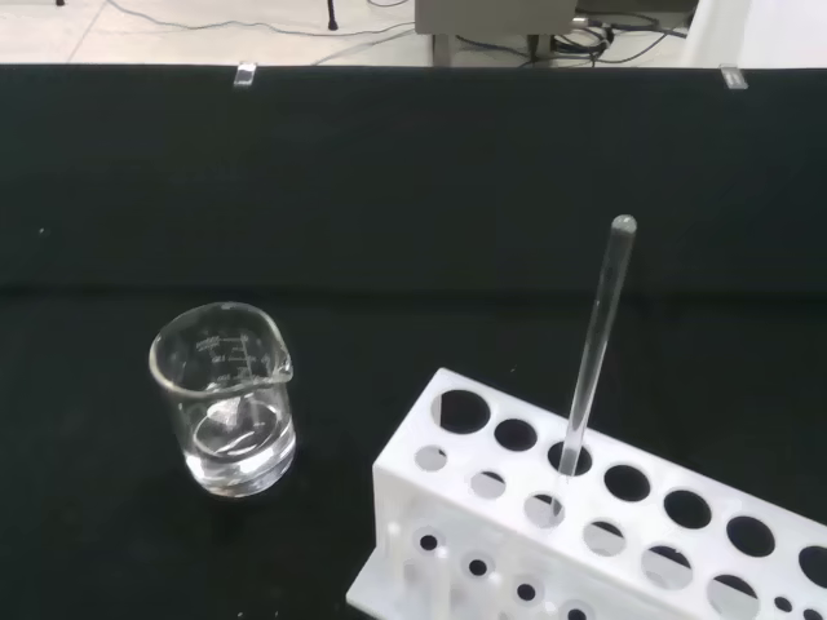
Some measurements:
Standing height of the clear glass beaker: 9.7 cm
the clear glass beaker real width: 6.7 cm
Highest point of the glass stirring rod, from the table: 24.6 cm
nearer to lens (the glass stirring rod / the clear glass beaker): the glass stirring rod
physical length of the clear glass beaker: 11.4 cm
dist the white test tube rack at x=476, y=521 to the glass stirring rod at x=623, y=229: 17.0 cm
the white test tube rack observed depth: 36.6 cm
